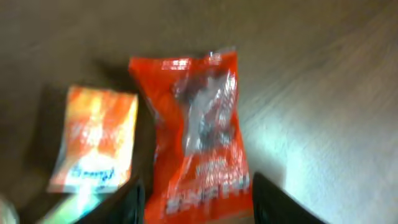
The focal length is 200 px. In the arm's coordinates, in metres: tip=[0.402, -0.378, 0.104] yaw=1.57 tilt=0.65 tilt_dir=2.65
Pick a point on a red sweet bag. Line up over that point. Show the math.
Red sweet bag: pixel (199, 124)
Where the gripper would land: (165, 161)
Gap right in the image ≈ 0.028 m
Gap up in the image ≈ 0.032 m
Image right, in the arm's axes = (cos(yaw), sin(yaw)) = (cos(1.57), sin(1.57)) = (0.001, 1.000)
Image up, in the arm's axes = (-sin(yaw), cos(yaw)) = (-1.000, 0.001)
Move = gap right × image right + gap up × image up = 0.028 × (0.001, 1.000) + 0.032 × (-1.000, 0.001) = (-0.032, 0.028) m
New position = tip + move = (0.402, -0.378) + (-0.032, 0.028) = (0.370, -0.350) m
Length of the move = √((-0.032)² + 0.028²) = 0.043 m
Lined up before moving (within 0.02 m)? 0.043 ≥ 0.02, so no
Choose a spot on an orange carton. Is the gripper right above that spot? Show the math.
Orange carton: pixel (93, 143)
Where the gripper would land: (165, 161)
Gap right in the image ≈ -0.056 m
Gap up in the image ≈ 0.015 m
Image right, in the arm's axes = (cos(yaw), sin(yaw)) = (cos(1.57), sin(1.57)) = (0.001, 1.000)
Image up, in the arm's axes = (-sin(yaw), cos(yaw)) = (-1.000, 0.001)
Move = gap right × image right + gap up × image up = -0.056 × (0.001, 1.000) + 0.015 × (-1.000, 0.001) = (-0.015, -0.056) m
New position = tip + move = (0.402, -0.378) + (-0.015, -0.056) = (0.387, -0.434) m
Length of the move = √((-0.015)² + (-0.056)²) = 0.058 m
Lined up (within 0.02 m)? 0.058 ≥ 0.02, so no
